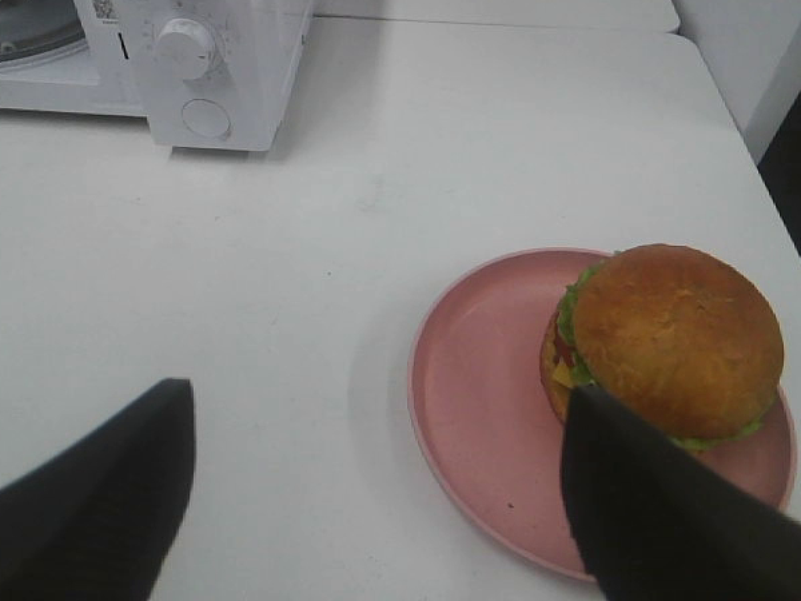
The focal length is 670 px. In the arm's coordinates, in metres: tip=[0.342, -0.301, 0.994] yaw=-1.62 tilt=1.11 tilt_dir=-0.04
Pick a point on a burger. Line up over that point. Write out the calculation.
Burger: at (666, 347)
Spot straight below the gripper: below the image
Error right in the image ≈ 0.134 m
Error up in the image ≈ 0.123 m
Image right, in the arm's axes = (cos(yaw), sin(yaw)) = (cos(-1.62), sin(-1.62)) = (-0.049, -0.999)
Image up, in the arm's axes = (-sin(yaw), cos(yaw)) = (0.999, -0.049)
Move = error right * image right + error up * image up = 0.134 * (-0.049, -0.999) + 0.123 * (0.999, -0.049) = (0.116, -0.140) m
Goal = tip + move = (0.342, -0.301) + (0.116, -0.140) = (0.458, -0.441) m
Length of the move = sqrt(0.116^2 + (-0.140)^2) = 0.182 m
Lined up before the move (within 0.02 m)? 0.182 >= 0.02, so no
